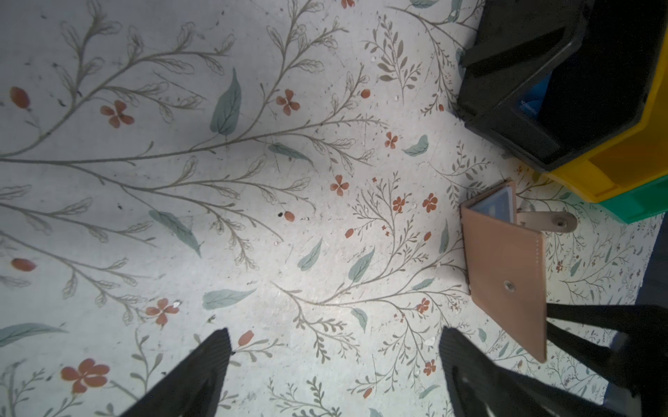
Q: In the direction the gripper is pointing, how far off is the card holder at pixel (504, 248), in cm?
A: Still 8.5 centimetres.
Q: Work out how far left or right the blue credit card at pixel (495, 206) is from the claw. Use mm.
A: Something like 163 millimetres right.
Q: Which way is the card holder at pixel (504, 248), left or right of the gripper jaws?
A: right
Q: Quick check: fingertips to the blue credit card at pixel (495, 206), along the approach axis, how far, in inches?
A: Roughly 5.9 inches.
